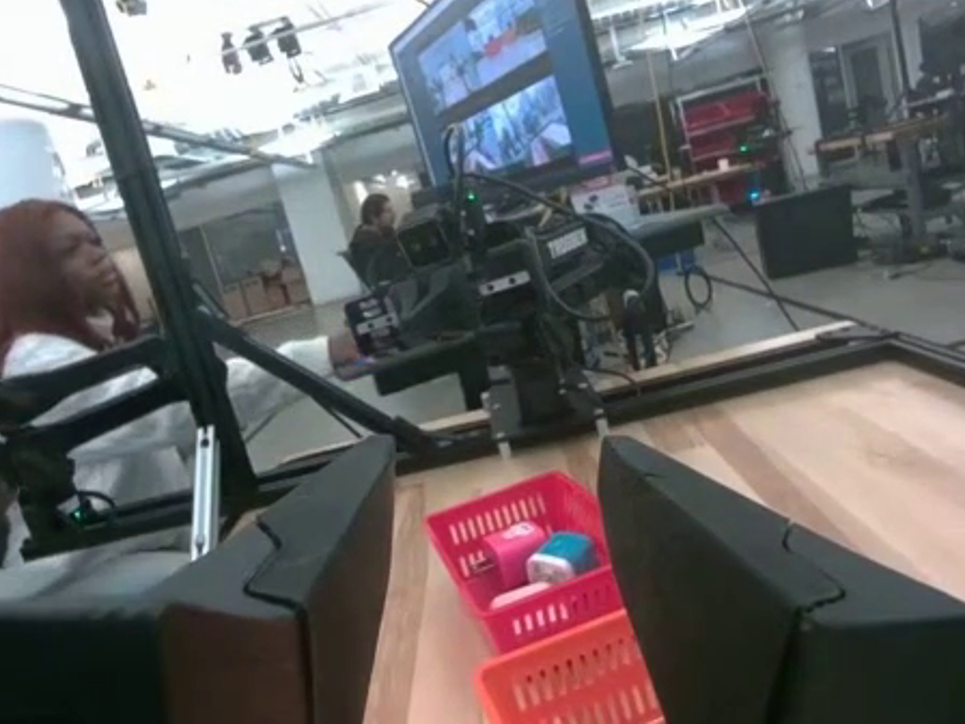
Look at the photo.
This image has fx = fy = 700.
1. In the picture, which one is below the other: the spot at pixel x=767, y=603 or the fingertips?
The spot at pixel x=767, y=603 appears below the fingertips in the picture.
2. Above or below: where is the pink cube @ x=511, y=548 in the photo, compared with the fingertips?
The pink cube @ x=511, y=548 appears below the fingertips in the photo.
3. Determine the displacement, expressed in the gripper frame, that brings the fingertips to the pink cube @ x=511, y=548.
Head 1.7 inches to the right, 10.0 inches down and 12.3 inches forward.
